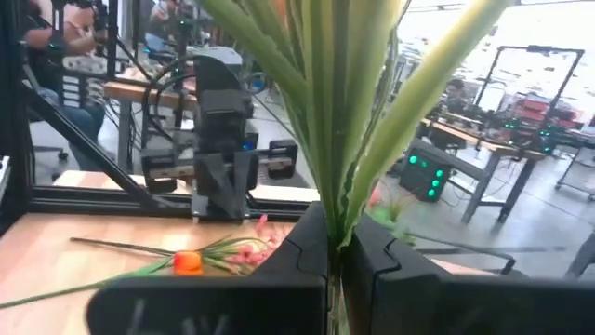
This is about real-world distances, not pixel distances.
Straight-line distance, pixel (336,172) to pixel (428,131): 394 cm.
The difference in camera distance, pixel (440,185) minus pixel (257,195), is 250 cm.
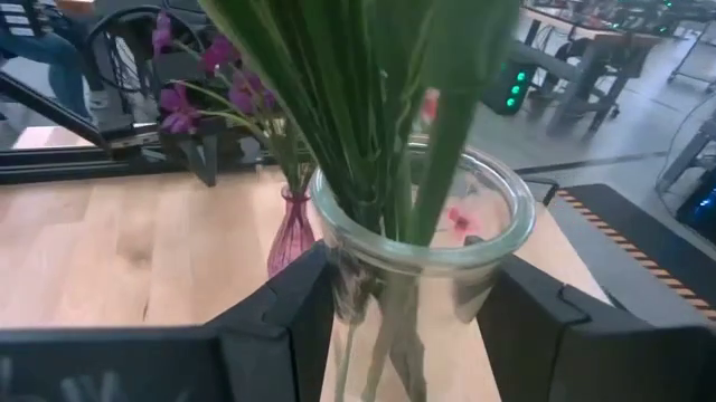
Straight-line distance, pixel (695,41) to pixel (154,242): 452 cm.
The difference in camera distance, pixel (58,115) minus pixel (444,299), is 45 cm.
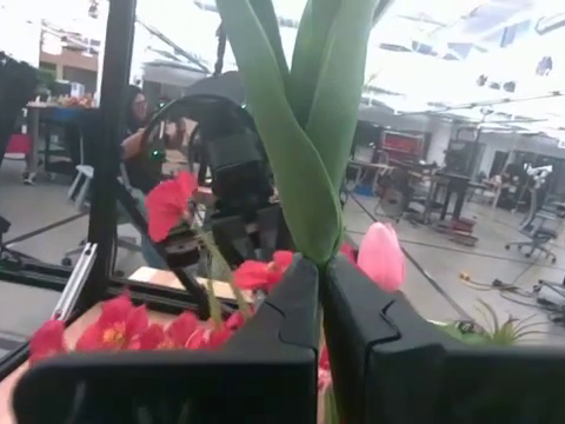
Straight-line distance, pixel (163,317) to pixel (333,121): 66 cm.
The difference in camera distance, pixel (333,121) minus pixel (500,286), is -362 cm.
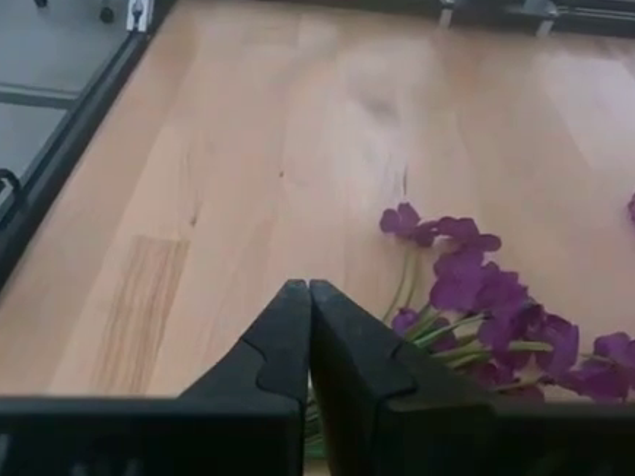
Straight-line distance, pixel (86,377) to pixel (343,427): 18 cm.
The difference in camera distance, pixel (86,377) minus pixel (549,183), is -15 cm.
